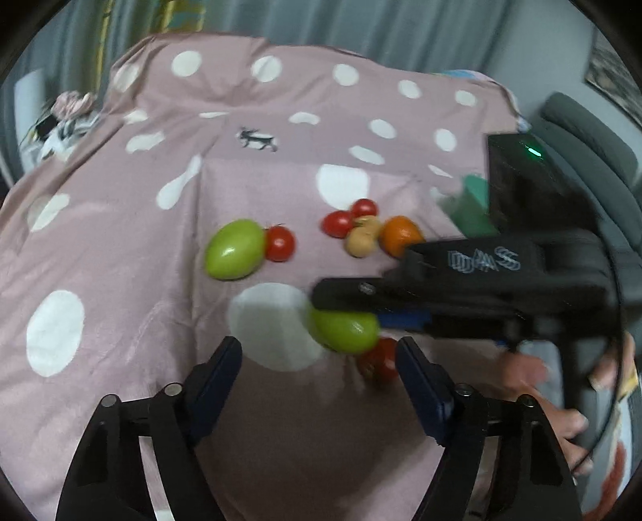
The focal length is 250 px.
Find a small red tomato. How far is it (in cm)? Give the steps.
Position in the image: (279, 243)
Endpoints: (280, 262), (281, 225)
Size in pixels = √((281 - 280)² + (262 - 225)²) = 37 px
True size ≈ 2.9 cm
Depth = focal length · true size / size in pixels = 250 · 2.9 / 37 = 19.6 cm
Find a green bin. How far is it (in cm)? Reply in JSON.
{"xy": [472, 204], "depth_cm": 22.7}
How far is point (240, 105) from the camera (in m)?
0.438
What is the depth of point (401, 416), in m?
0.128
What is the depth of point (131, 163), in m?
0.227
